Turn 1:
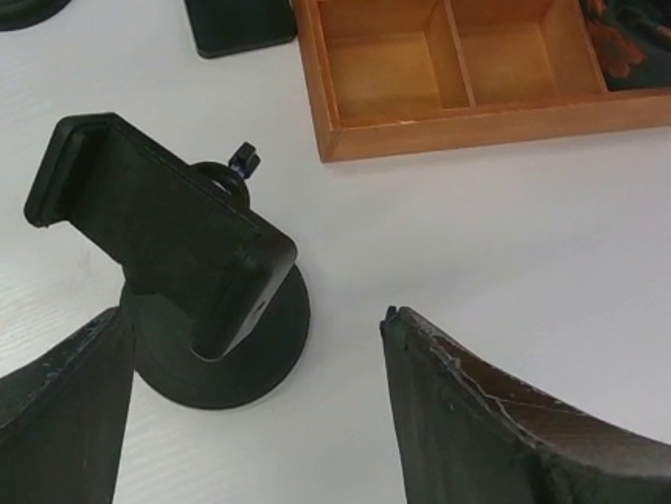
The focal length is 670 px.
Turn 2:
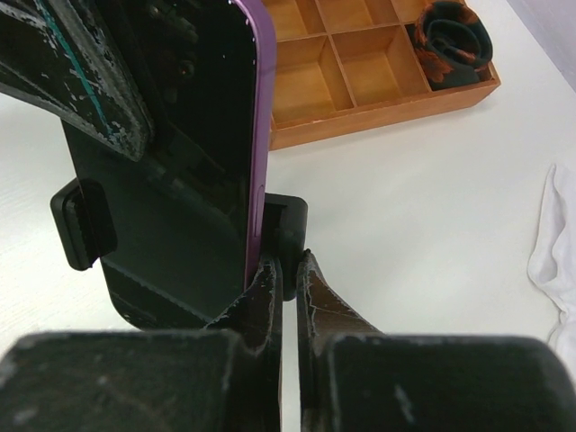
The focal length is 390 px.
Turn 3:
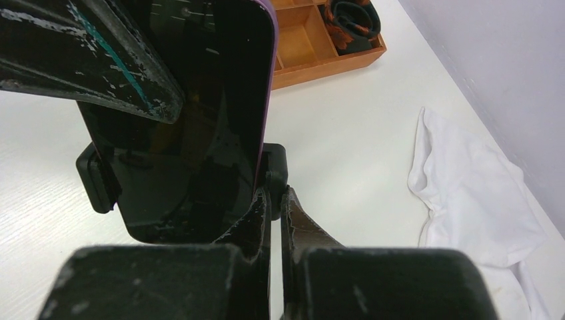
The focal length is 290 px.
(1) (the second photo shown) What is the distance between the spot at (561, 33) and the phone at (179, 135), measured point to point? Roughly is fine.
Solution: 569 mm
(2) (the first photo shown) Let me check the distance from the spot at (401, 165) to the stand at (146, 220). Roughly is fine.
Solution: 281 mm
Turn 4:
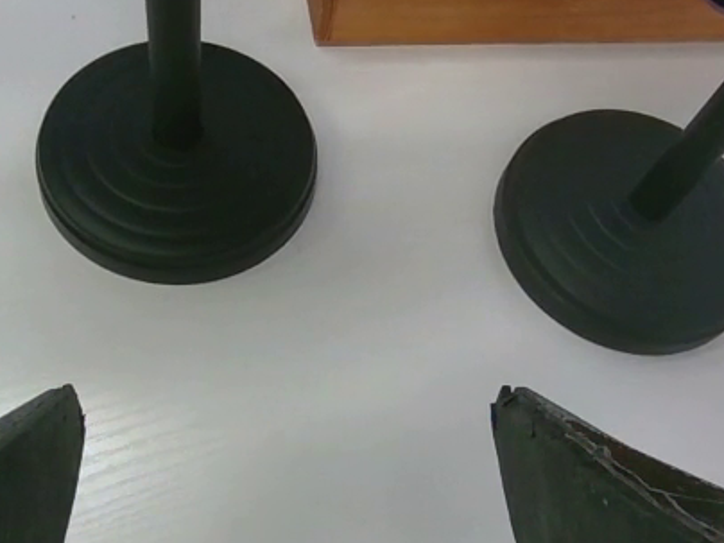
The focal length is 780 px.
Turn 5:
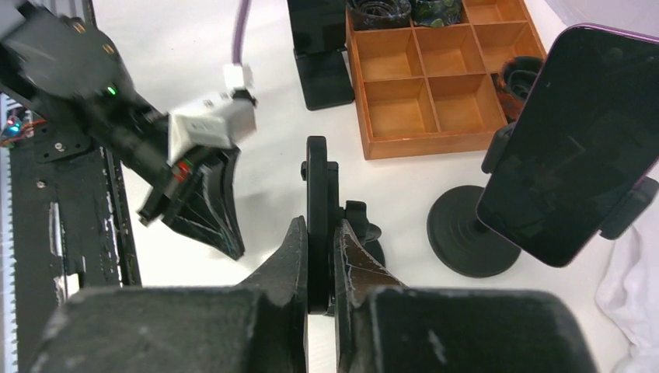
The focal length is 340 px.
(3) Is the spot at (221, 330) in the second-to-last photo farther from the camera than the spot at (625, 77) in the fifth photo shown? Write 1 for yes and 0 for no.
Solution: 1
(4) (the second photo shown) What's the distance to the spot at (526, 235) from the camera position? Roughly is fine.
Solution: 423 mm
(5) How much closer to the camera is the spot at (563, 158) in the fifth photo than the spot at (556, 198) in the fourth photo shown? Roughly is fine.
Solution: 123 mm
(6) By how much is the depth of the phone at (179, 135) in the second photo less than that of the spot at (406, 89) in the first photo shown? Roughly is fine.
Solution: 347 mm
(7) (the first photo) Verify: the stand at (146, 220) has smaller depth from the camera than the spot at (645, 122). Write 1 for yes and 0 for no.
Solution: 1
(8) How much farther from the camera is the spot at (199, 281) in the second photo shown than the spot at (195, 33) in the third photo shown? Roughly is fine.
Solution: 56 mm
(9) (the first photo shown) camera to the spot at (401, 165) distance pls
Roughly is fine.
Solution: 444 mm
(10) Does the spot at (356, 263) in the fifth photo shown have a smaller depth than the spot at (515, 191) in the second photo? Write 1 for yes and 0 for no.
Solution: 1
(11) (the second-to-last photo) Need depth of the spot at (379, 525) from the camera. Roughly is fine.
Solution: 260 mm
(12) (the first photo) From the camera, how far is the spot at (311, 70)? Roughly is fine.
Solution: 424 mm
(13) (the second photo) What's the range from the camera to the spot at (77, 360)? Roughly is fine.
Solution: 34 mm
